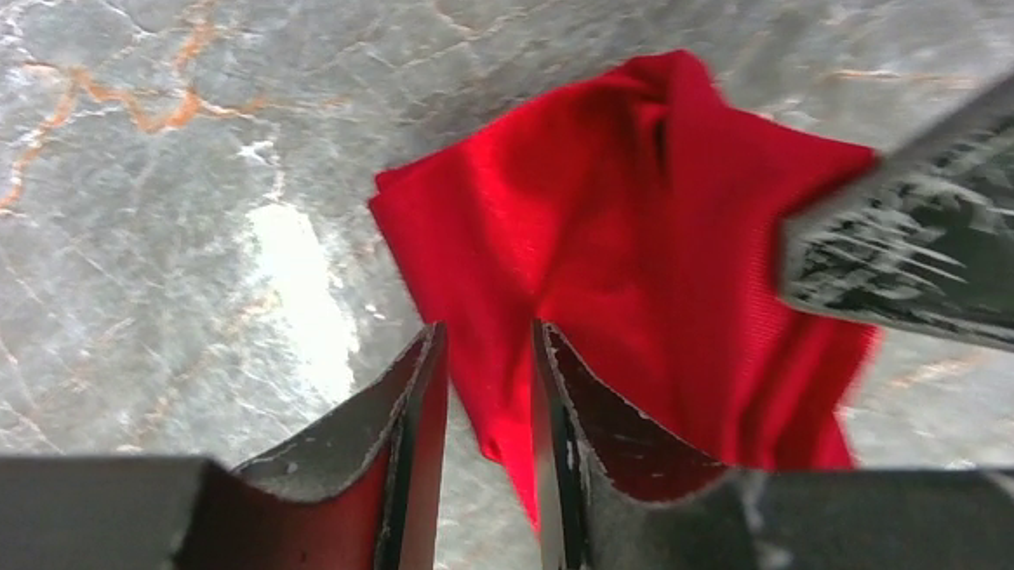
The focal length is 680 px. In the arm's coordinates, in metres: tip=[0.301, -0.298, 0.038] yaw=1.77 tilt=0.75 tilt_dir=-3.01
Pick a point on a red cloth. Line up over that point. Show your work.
Red cloth: pixel (614, 209)
Going straight down, the gripper lands at: (483, 318)
Offset right in the image: about 0.033 m
Offset up in the image: about 0.027 m
Image right, in the arm's axes = (cos(yaw), sin(yaw)) = (cos(1.77), sin(1.77)) = (-0.198, 0.980)
Image up, in the arm's axes = (-sin(yaw), cos(yaw)) = (-0.980, -0.198)
Move = offset right * image right + offset up * image up = 0.033 * (-0.198, 0.980) + 0.027 * (-0.980, -0.198) = (-0.033, 0.027) m
Target = tip + move = (0.301, -0.298) + (-0.033, 0.027) = (0.268, -0.271) m
Length of the move = sqrt((-0.033)^2 + 0.027^2) = 0.043 m
Lined up to begin with (within 0.02 m)? 0.043 >= 0.02, so no
